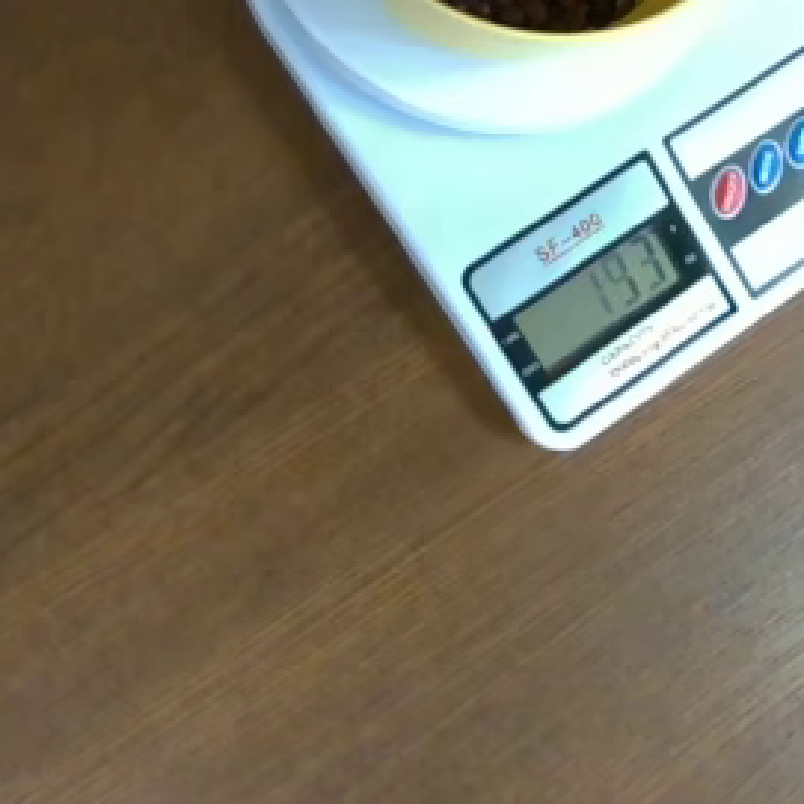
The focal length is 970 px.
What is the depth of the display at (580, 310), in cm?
29.2
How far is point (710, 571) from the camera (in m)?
0.300
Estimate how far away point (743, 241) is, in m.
0.291
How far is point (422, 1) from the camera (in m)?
0.221
